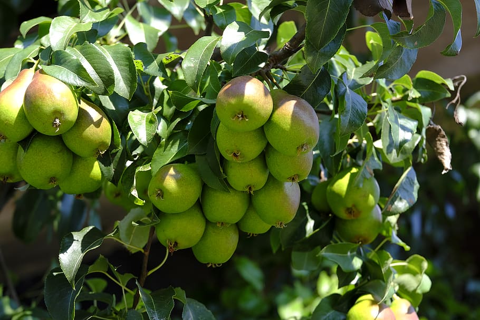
Estimate the distance that separates the glossy leaf near column 198, row 60 and the cluster of fruit near column 248, row 169. Say it as you would aloud.
fourteen centimetres
Estimate the distance that separates the green leaf near column 77, row 249 and the green pear near column 291, row 124. Say it as you would aloud.
thirty-one centimetres
Give me a length estimate for the cluster of fruit near column 248, row 169. Say it as you would aloud.
twenty-three centimetres
Tell me how far into the scene the glossy leaf near column 198, row 60 sits, measured from the camera. Say it as you would aloud.
ninety-two centimetres
How much jaw opening does the curled leaf near column 440, row 145 require? Say it as you would aloud.
two centimetres
Roughly how long would you say the curled leaf near column 440, row 145 is? Say it as you would aloud.
seven centimetres
